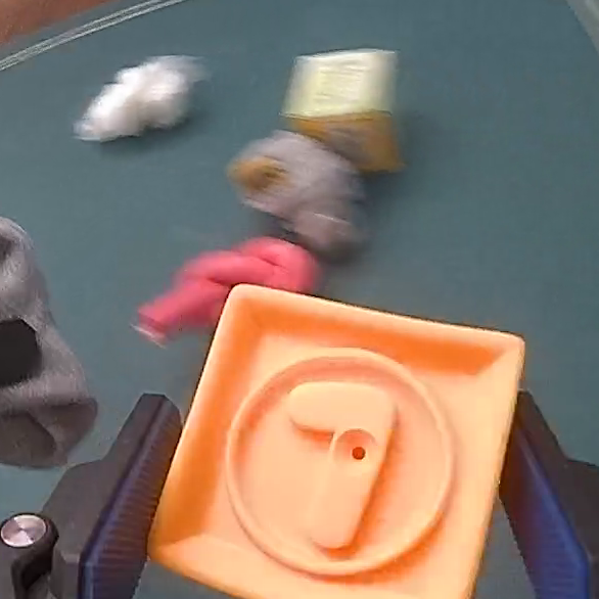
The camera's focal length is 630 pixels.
Question: is the yellow box near column 342, row 92 less than 4 in across
a) No
b) Yes
Answer: b)

Question: Is the orange cube near column 336, row 466 closer to the camera than the yellow box near column 342, row 92? Choose closer if so, farther if not.
a) closer
b) farther
Answer: a)

Question: Looking at the picture, is the orange cube near column 336, row 466 down or up from the yellow box near column 342, row 92? Just say which.
a) down
b) up
Answer: a)

